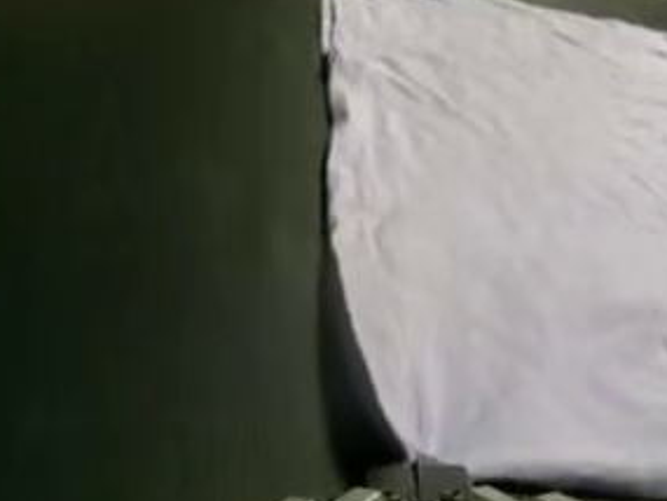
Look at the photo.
| closer to viewer the spot at (565, 448) vs the spot at (99, 111) | spot at (565, 448) |
| less depth (the spot at (104, 153) vs the spot at (480, 464)) | spot at (480, 464) |
| measured depth of the spot at (69, 436) (centimetres) | 22 |
| more distant of the spot at (616, 66) / the spot at (47, 415) | spot at (616, 66) |
